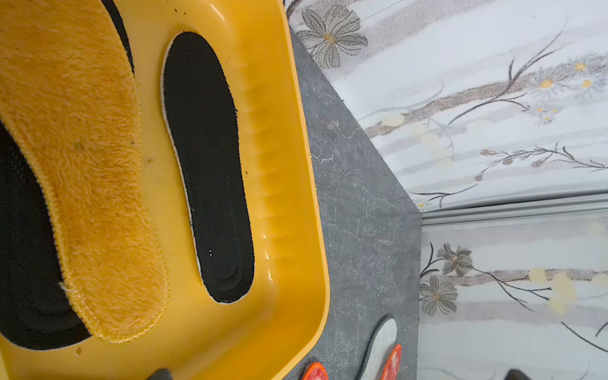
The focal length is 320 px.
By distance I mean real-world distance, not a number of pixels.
dist point (482, 87) to point (592, 104): 20.4 centimetres.
sensor-to-point (21, 365) distance: 19.6 centimetres.
front-most of point (482, 5), point (592, 104): Point (482, 5).
point (482, 87) camera range: 54.0 centimetres.
range to point (556, 47): 45.4 centimetres.
point (482, 5) → point (21, 365) length: 58.1 centimetres.
lens-to-point (345, 357) distance: 47.7 centimetres.
